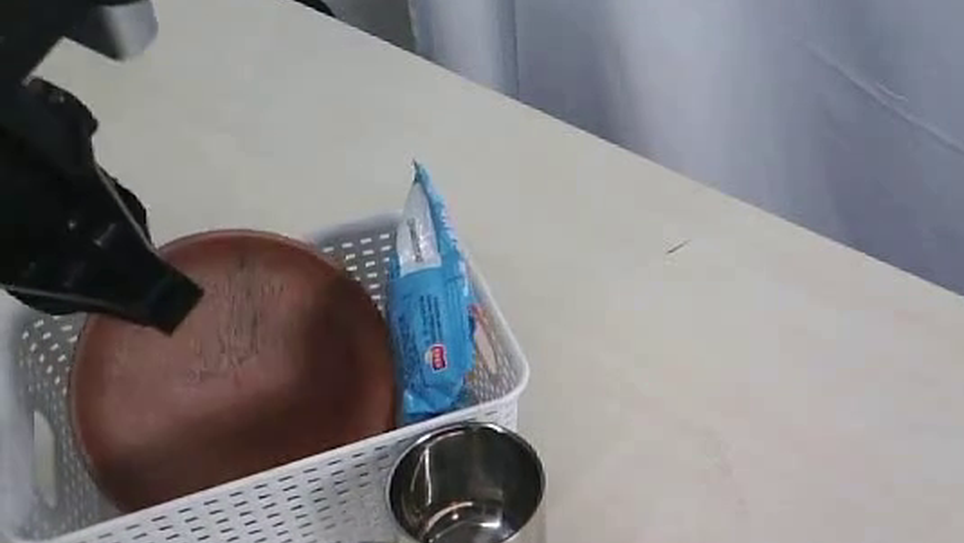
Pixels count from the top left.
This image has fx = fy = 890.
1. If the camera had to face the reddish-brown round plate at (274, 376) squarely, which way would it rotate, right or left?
left
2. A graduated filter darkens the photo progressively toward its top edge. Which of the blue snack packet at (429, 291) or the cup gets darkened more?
the blue snack packet
